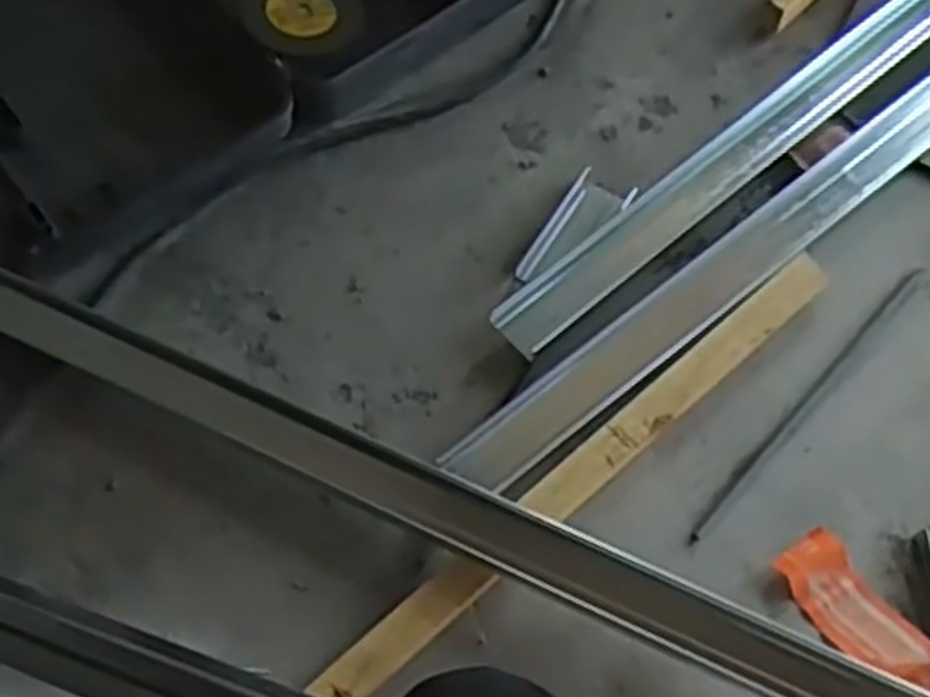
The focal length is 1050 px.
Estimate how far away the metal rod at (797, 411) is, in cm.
82.4
